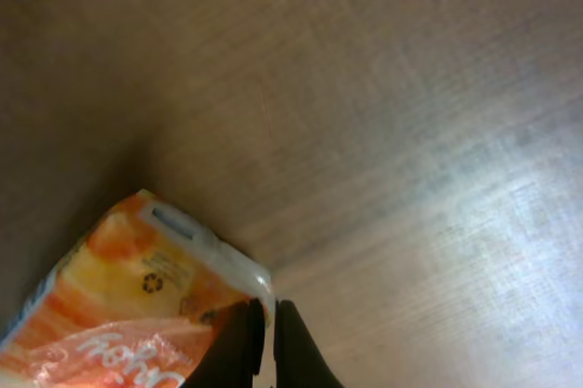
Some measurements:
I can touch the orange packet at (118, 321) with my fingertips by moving 4.0 cm left, 0.4 cm down and 0.3 cm forward.
